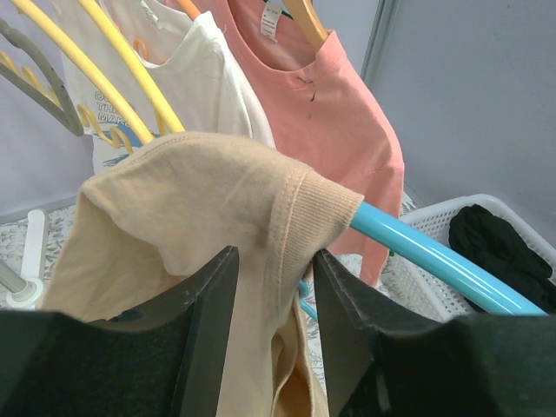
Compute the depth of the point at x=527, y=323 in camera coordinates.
0.035 m
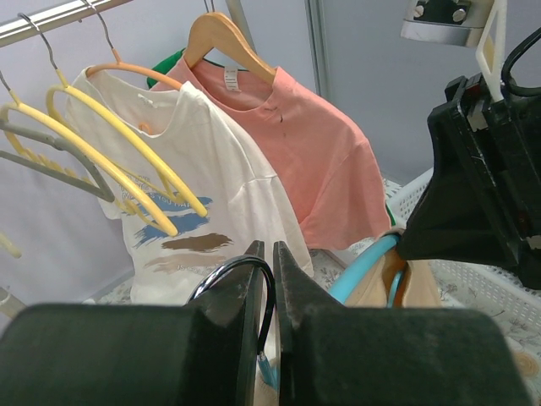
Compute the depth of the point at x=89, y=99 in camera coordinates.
0.360 m
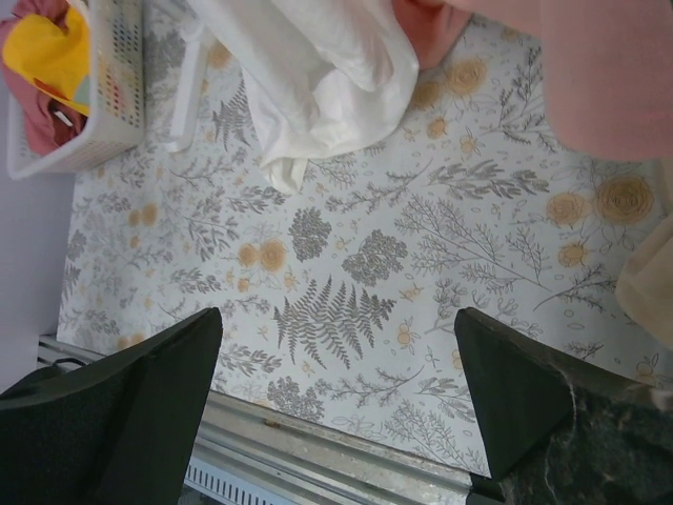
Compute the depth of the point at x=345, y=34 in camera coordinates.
0.254 m
